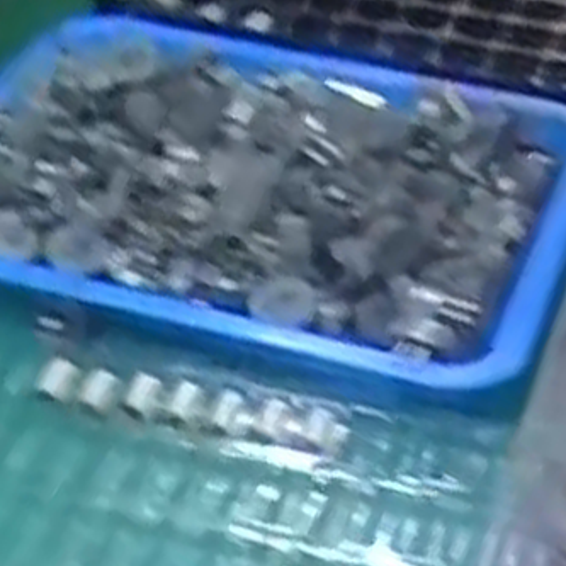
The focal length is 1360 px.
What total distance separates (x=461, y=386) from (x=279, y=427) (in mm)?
80

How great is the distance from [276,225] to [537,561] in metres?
0.361

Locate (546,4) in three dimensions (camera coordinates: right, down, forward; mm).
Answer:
(167, -176, 891)

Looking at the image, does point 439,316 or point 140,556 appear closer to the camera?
point 140,556

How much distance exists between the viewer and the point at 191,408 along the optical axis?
0.593m

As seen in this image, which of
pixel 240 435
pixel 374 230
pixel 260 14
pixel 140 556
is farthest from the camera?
pixel 260 14

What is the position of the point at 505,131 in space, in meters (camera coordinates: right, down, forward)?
(0.118, -0.080, 0.738)

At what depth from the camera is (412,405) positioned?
59.0 cm

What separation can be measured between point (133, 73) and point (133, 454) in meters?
0.221

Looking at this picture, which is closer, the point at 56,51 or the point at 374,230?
the point at 374,230

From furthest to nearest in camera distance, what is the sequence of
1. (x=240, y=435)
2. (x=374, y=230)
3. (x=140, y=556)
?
(x=374, y=230)
(x=240, y=435)
(x=140, y=556)

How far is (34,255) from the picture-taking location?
644 mm

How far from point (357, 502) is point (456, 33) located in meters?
0.404

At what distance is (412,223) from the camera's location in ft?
2.150

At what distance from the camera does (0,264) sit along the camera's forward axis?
0.646 m

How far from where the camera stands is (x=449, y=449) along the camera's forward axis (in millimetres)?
579

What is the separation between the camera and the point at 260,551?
53.2cm

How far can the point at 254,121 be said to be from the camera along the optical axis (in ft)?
2.353

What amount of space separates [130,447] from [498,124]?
0.937 ft

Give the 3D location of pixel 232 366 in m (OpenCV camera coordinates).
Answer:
(-0.023, 0.038, 0.618)

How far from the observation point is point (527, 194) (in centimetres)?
72.0

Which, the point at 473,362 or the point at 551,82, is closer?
the point at 473,362

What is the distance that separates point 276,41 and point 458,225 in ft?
0.790
